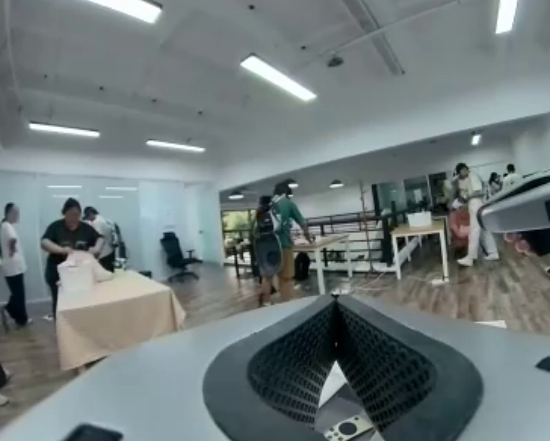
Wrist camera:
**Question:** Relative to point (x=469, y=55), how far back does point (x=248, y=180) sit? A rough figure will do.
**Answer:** 3.5 meters

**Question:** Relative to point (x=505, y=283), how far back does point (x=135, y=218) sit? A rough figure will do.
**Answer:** 3.1 meters

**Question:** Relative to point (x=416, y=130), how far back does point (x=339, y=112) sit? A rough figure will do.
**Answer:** 0.8 meters

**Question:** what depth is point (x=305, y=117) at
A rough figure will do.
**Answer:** 4.3 meters

